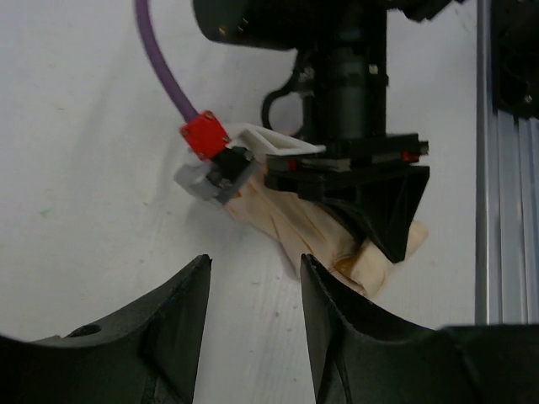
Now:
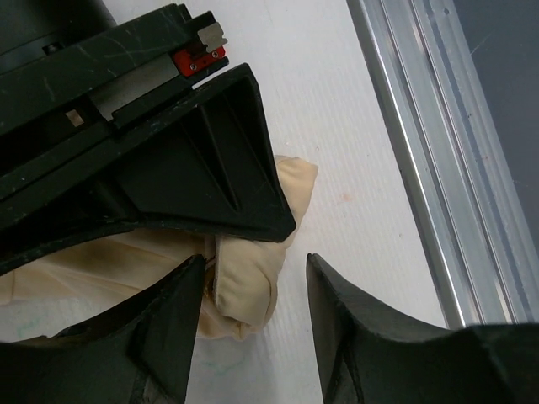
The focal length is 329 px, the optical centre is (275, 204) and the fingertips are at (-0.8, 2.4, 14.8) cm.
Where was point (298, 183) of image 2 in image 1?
[416, 236]
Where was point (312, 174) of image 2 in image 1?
[425, 236]
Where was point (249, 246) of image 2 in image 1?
[381, 254]
